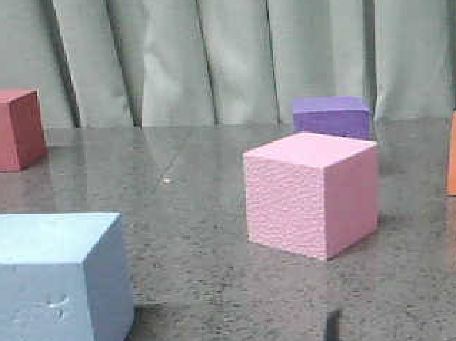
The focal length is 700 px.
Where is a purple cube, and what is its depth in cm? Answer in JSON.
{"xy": [343, 116], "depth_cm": 54.1}
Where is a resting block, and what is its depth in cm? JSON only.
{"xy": [36, 286], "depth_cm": 29.1}
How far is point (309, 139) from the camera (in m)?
0.458
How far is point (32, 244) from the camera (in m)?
0.303
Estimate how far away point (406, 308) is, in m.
0.361
